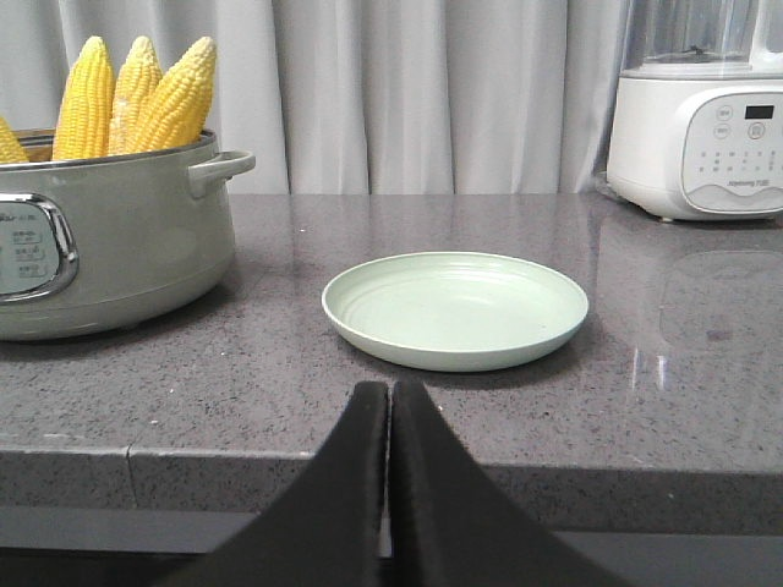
> How far does the TCP still need to travel forward to reach the level of the pot located at (113, 241)?
301mm.
> How far forward until the jaws are level with the white plate located at (422, 311)?
331mm.
